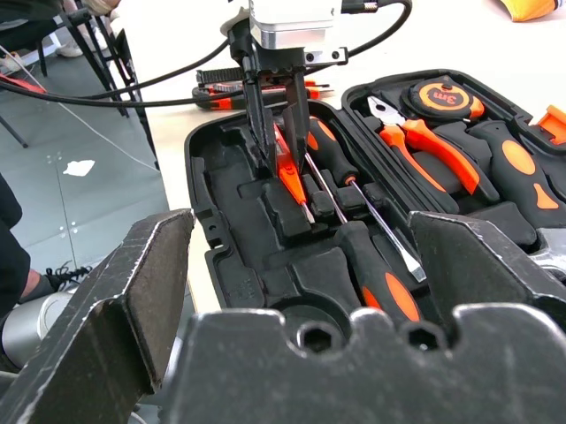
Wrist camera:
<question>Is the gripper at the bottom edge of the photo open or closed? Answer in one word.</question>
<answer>Open</answer>
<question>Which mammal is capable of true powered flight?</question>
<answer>The bat is the only mammal capable of true powered flight.</answer>
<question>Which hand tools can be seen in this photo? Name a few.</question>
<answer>Screwdrivers, pliers, a tape measure</answer>
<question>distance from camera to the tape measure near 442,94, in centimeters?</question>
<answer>32.3</answer>
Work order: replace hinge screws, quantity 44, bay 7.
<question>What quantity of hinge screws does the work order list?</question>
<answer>The work order lists 44 hinge screws.</answer>
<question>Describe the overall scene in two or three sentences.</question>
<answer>An open black case of orange and black hand tools lies on a light tabletop, seen from between the dark jaws of a gripper. Another robotic gripper with cables reaches into the case from above. To the left, a grey floor, chair legs and part of a person's leg are visible.</answer>
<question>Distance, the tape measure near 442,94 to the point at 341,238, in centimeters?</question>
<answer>19.1</answer>
